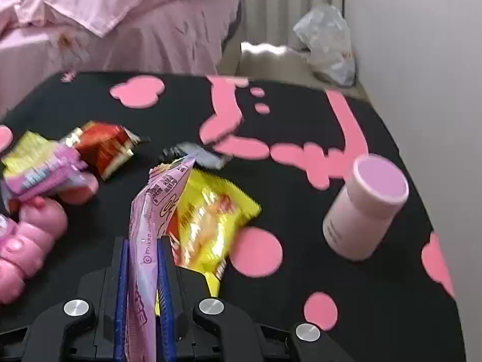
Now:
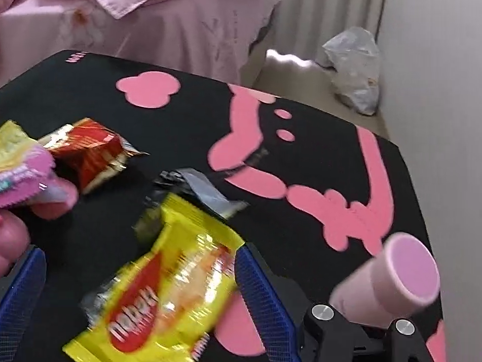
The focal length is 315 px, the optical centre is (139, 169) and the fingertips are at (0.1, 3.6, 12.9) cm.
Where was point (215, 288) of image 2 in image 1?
[223, 225]
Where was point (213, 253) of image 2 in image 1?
[216, 200]
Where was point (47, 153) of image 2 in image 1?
[71, 148]
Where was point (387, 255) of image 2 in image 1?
[355, 170]
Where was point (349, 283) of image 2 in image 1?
[334, 208]
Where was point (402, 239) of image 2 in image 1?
[368, 159]
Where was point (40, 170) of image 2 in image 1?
[70, 158]
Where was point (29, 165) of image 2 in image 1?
[59, 156]
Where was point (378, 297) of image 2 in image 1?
[357, 207]
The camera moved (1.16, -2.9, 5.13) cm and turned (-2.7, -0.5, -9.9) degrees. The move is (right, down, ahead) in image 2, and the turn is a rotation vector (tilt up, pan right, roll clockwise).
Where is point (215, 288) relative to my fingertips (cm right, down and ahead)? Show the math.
Match in image 1: (223, 225)
Lens distortion: too large to triangulate
Depth ≈ 16.9 cm
Right of the camera ≈ 4.4 cm
Down from the camera ≈ 6.9 cm
Offset = (right, down, depth) − fingertips = (4.4, 6.9, 16.9) − (0.1, 3.6, 12.9) = (4.3, 3.3, 4.0) cm
If I closed now, would that point be between the fingertips? no
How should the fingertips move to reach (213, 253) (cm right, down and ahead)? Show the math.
Match in image 1: (216, 200)
Lens distortion: small
With the camera's turn undone = (216, 200) rotated by (2.7, 0.5, 9.9) degrees = (213, 198)
Disparity in y = 198 − 253 = -55 px
Pixels from centre = 198 − 169 = 29 px
Depth = (focal length × move down − pixels from centre × move ahead) ÷ disparity = (315 × (-2.9) − 29 × 5.13) ÷ (-55) = (-913.5 − 148.77) ÷ (-55) = -1062.27 ÷ (-55) = 19.3 cm
Right of the camera ≈ 4.7 cm
Down from the camera ≈ 5.4 cm
Offset = (right, down, depth) − fingertips = (4.7, 5.4, 19.3) − (0.1, 3.6, 12.9) = (4.6, 1.8, 6.4) cm
If I closed now, would that point be between the fingertips? no
